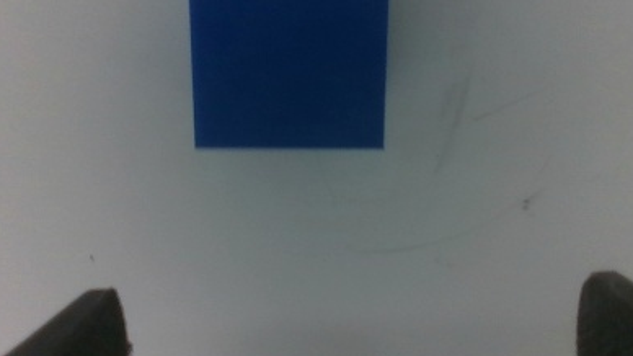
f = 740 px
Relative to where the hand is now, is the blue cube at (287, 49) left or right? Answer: Left
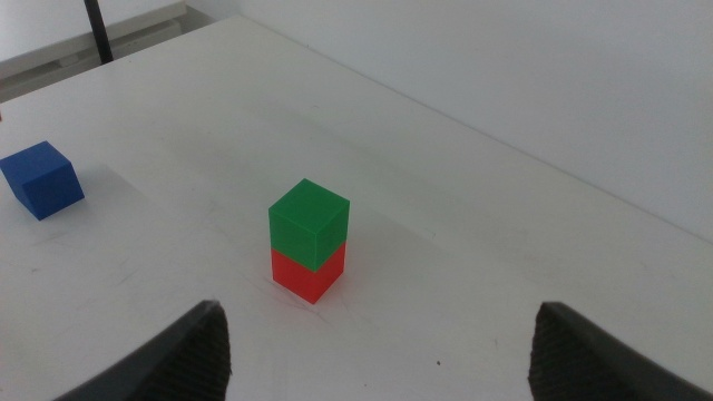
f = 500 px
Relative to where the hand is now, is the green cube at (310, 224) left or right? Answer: Left
